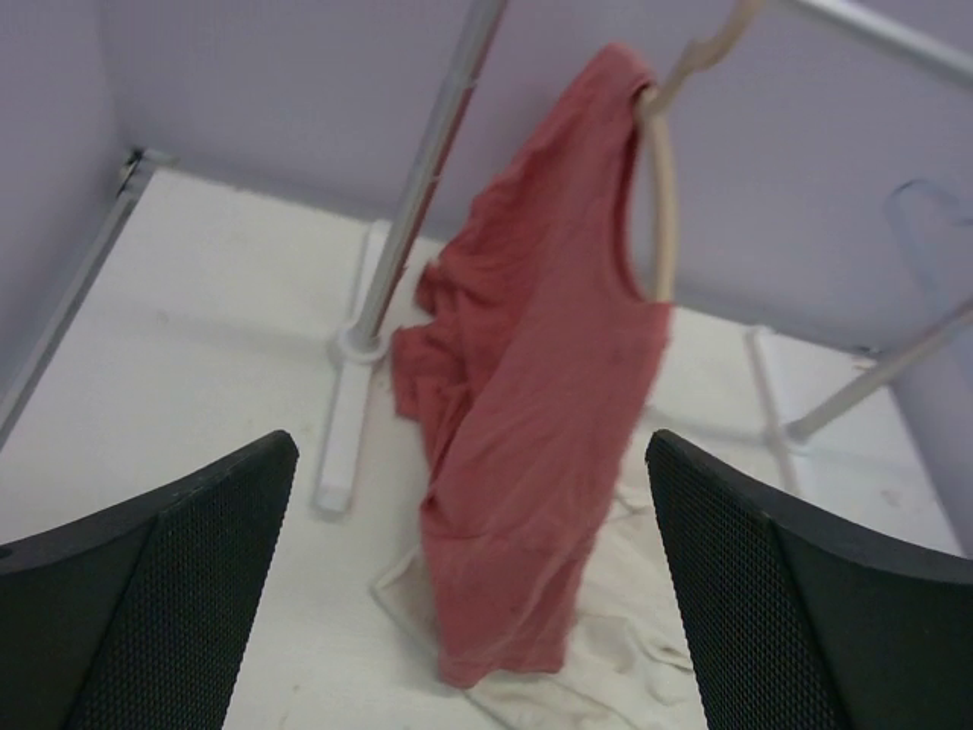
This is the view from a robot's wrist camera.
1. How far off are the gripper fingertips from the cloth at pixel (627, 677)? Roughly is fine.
I estimate 18 inches.
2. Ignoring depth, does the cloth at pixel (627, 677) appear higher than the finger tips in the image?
No.
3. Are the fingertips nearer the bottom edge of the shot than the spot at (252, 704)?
No.
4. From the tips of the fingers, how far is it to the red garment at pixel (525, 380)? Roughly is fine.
13 inches away.
